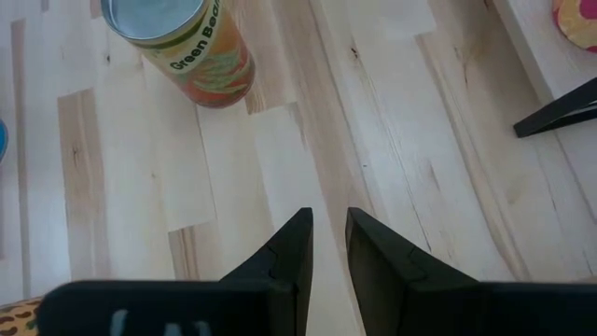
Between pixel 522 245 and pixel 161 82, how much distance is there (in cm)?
32.1

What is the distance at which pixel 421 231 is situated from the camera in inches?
8.85

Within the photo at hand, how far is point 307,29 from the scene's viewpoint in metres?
0.269

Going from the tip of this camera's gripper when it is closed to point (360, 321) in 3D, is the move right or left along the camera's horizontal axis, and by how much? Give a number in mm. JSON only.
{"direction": "right", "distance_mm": 31}

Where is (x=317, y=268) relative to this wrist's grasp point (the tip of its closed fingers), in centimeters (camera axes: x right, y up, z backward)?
(0.1, -5.5, -11.9)

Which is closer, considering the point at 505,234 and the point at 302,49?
the point at 505,234

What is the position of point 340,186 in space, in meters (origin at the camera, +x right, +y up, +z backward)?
(0.030, -0.012, -0.238)

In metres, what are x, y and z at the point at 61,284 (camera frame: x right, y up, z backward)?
(-0.199, -0.093, -0.248)

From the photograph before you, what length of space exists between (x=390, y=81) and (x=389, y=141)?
0.169 feet

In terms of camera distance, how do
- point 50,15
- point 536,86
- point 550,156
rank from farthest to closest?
1. point 50,15
2. point 550,156
3. point 536,86

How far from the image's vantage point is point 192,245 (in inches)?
9.53

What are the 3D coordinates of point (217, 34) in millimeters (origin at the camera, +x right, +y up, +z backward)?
(-54, 87, -192)

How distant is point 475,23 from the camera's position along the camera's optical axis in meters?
0.252

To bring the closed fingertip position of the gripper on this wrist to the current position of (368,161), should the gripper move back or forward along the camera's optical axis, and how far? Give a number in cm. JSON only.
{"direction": "forward", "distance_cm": 13.0}

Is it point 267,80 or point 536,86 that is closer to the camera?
point 536,86

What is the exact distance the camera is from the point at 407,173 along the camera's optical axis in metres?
0.234

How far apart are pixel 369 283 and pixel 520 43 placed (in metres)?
0.215

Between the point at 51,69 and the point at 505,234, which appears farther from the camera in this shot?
the point at 51,69

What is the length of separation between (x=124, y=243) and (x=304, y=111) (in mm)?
185

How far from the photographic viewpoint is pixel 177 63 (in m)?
0.193

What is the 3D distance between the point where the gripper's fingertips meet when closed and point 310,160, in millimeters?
139

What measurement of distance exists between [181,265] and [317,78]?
189 millimetres

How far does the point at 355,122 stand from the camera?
0.247m

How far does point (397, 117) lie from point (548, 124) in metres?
0.100

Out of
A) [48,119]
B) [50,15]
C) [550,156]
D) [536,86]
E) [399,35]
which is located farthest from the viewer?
[50,15]

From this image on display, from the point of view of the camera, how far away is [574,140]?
0.737ft

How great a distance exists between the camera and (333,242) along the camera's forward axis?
0.230 metres
